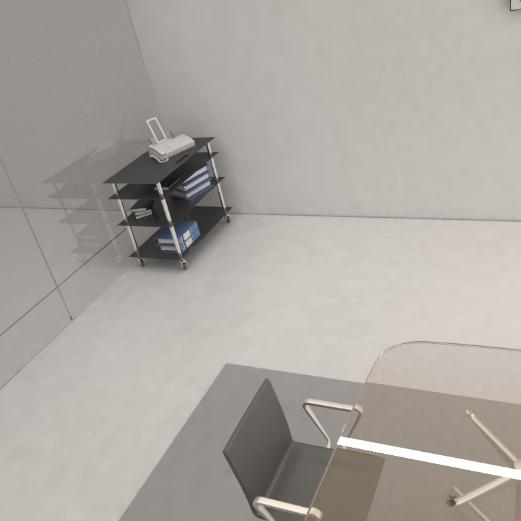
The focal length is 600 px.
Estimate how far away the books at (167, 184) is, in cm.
508.1
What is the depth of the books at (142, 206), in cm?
526.5
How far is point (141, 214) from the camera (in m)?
5.294
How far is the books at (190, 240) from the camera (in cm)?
538.7
